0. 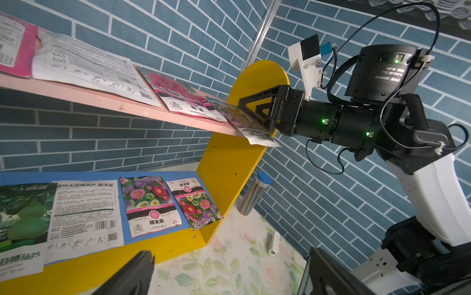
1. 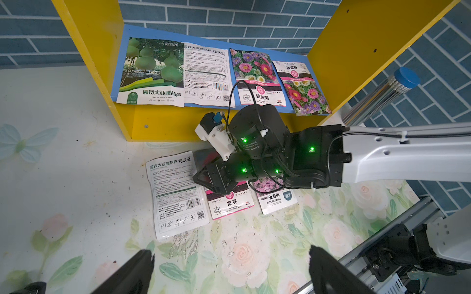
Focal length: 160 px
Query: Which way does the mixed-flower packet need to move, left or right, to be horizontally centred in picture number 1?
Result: left
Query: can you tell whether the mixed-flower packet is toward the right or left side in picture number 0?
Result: left
